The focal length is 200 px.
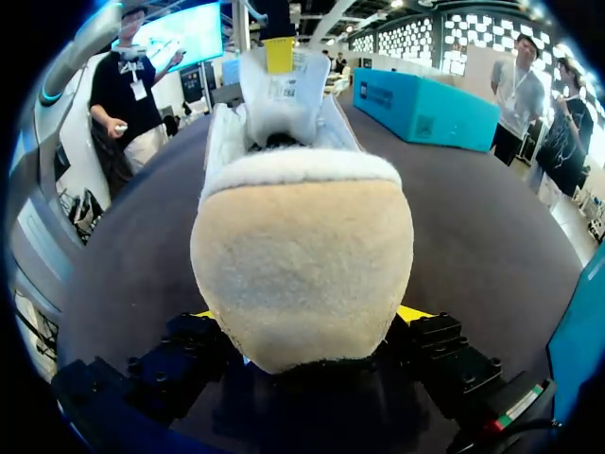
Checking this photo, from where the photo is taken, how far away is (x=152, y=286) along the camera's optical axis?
0.458 feet

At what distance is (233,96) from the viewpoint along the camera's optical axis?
2089 mm

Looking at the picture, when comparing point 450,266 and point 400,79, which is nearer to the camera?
point 450,266

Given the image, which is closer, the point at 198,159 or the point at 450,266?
the point at 450,266

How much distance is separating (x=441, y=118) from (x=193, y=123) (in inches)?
33.02

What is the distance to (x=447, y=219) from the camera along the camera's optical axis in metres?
0.188

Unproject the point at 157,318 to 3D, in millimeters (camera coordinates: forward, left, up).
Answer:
(118, 136, -74)

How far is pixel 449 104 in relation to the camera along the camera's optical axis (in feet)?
0.882

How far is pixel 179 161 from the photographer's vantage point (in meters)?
0.333

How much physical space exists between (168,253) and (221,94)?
279.2 cm

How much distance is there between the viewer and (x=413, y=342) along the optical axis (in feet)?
0.207

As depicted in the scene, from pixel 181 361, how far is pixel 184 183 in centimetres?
30.0

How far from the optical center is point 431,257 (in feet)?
0.515

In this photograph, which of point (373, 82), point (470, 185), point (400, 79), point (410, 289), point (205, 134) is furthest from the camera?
point (205, 134)

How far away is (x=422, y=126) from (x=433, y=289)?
1.072 ft

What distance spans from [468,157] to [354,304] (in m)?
0.455

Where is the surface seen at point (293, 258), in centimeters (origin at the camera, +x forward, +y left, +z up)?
(4.9, 0.6, -0.7)

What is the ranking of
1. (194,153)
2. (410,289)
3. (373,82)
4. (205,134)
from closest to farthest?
(410,289), (194,153), (373,82), (205,134)

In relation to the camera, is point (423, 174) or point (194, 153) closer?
point (423, 174)

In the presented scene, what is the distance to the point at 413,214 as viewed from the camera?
0.642 ft

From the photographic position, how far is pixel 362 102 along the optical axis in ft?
1.607

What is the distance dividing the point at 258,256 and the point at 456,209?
0.244 m

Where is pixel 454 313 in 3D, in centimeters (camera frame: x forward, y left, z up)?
(11.9, -10.8, -6.3)
